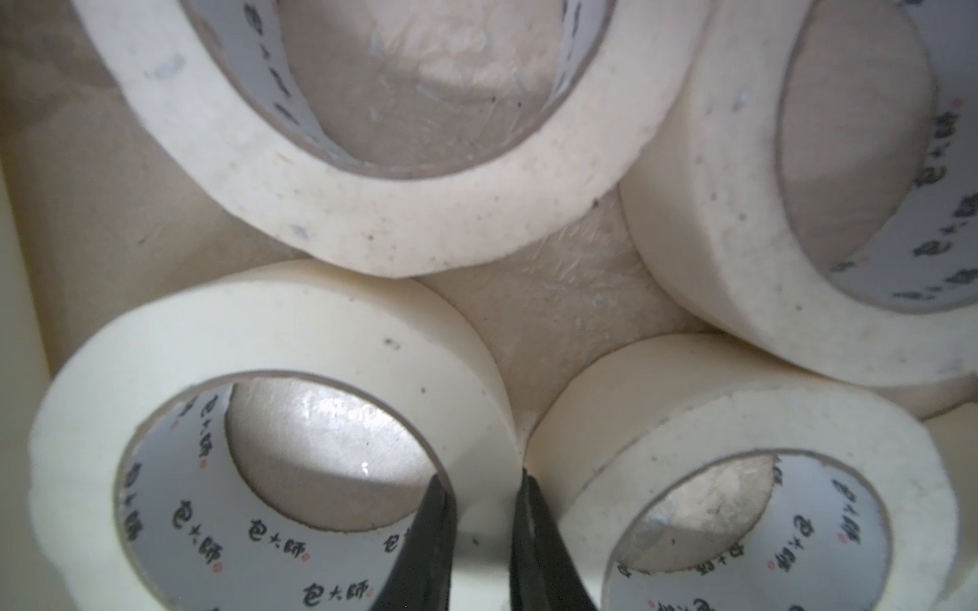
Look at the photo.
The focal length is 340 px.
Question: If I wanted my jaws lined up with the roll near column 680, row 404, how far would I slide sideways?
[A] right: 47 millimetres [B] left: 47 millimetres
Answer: A

